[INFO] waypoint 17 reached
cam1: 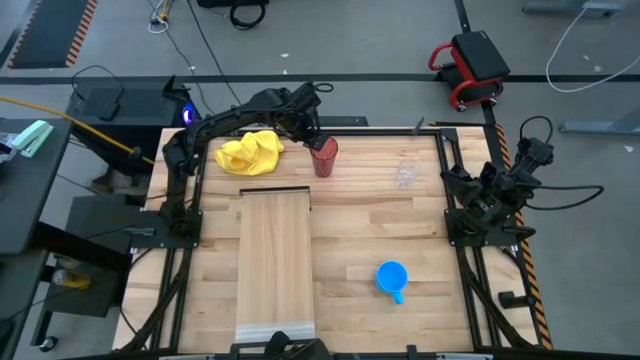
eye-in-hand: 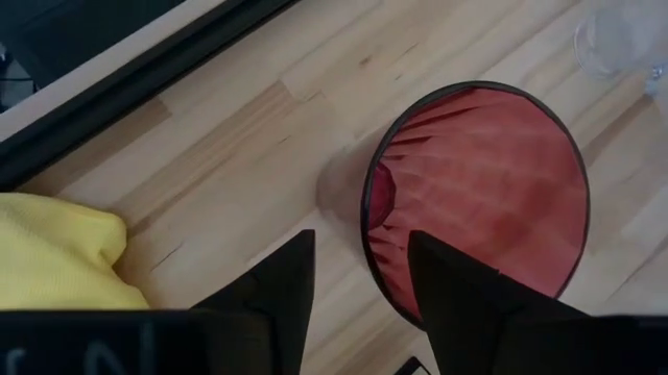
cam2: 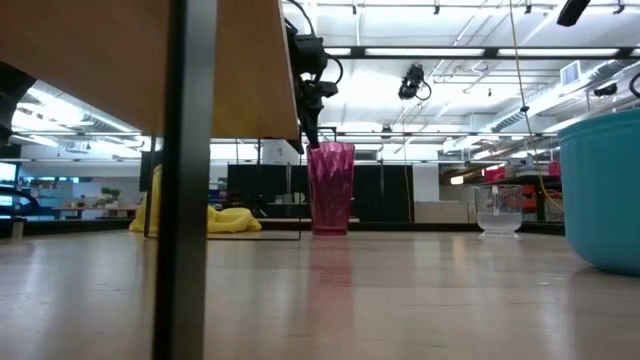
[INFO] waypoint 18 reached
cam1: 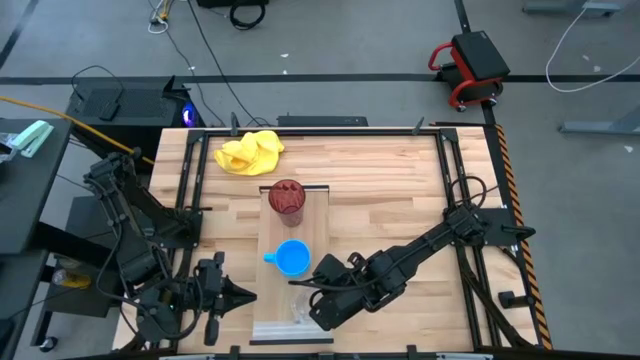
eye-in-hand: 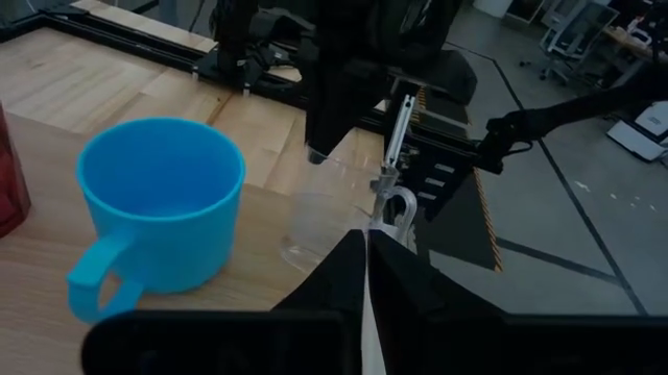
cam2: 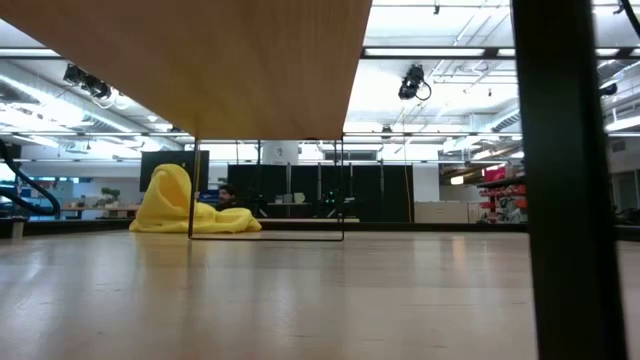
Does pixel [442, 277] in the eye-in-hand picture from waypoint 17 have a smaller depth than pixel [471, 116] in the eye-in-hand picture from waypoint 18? Yes.
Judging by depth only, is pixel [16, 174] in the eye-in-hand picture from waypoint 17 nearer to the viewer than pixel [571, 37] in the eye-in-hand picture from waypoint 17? Yes.
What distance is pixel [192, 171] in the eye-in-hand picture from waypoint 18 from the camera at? 24.5 centimeters.
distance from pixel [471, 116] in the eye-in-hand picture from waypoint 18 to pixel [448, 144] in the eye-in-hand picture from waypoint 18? 237.1 centimeters.
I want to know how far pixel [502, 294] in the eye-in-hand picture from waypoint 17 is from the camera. 6.5 centimeters.
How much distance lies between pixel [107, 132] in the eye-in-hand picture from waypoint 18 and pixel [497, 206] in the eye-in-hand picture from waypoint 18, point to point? 233.5 centimeters.
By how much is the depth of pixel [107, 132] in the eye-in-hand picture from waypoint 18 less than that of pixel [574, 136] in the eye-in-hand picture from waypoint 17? 12.0 centimeters.
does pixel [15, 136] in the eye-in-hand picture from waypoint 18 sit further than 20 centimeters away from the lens Yes.
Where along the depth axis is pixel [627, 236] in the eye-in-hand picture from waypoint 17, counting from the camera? 33.0 centimeters.
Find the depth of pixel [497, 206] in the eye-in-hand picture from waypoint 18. 220.1 centimeters.
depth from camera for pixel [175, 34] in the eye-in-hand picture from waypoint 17 22.3 centimeters.
